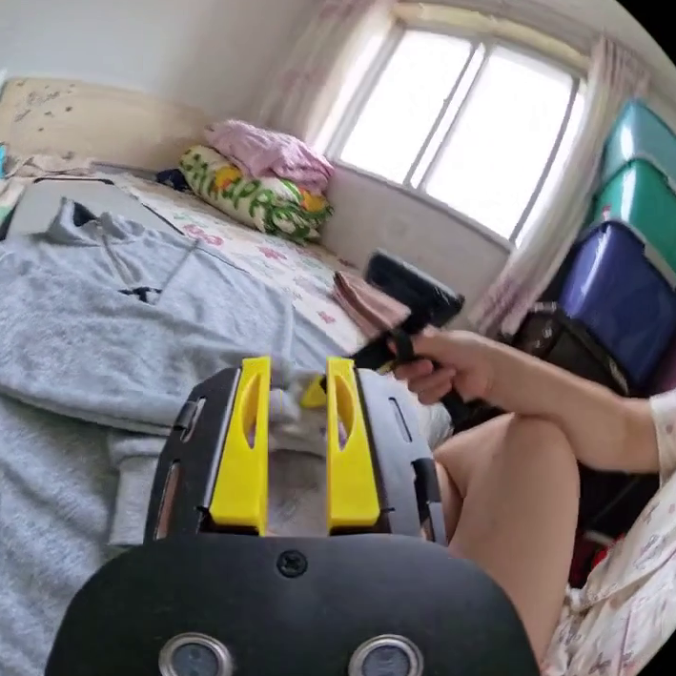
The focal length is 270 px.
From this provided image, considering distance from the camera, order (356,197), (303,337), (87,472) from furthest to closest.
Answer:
(356,197)
(303,337)
(87,472)

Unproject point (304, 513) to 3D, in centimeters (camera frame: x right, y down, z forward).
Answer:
(-2.8, 17.0, 22.5)

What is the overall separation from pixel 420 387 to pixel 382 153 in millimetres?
2152

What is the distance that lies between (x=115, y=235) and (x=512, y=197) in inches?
79.73

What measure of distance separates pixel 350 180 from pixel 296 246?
0.651 metres

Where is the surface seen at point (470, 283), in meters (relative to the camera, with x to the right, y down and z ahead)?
(0.754, -0.309, 1.426)

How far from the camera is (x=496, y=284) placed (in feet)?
3.984

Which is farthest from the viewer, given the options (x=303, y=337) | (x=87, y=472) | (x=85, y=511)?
(x=303, y=337)

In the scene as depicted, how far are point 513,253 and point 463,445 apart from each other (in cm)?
118.9

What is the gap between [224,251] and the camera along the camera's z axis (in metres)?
0.811

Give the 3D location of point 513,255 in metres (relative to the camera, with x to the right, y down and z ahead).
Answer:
(0.887, -0.418, 1.172)

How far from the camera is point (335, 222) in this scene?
180.2cm

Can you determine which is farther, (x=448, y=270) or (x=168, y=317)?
(x=448, y=270)

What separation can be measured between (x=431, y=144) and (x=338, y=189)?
77.4 centimetres

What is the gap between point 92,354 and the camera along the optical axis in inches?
8.01

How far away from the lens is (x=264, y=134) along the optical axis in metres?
1.348

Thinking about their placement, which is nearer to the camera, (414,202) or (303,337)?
(303,337)

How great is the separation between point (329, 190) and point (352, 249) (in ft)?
1.548

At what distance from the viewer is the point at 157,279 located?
16.84 inches

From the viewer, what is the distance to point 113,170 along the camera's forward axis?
126.4 cm

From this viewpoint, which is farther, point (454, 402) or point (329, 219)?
point (329, 219)

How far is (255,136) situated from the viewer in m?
1.319

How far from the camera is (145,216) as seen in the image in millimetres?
709
